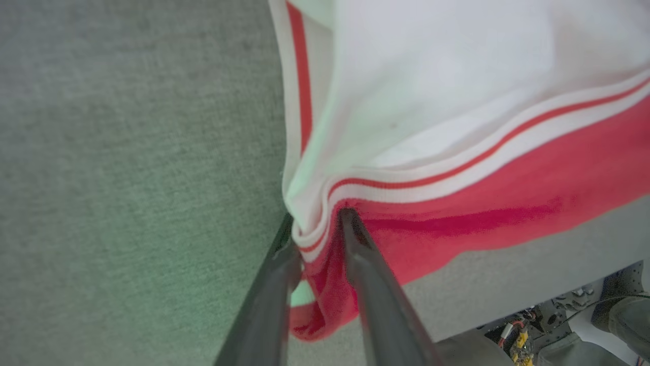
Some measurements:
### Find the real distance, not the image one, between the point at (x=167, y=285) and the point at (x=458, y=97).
13.9cm

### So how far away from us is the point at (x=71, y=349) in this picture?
9.9cm

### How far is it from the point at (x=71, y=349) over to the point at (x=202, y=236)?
8.0cm

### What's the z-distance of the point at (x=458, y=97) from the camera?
9.3cm

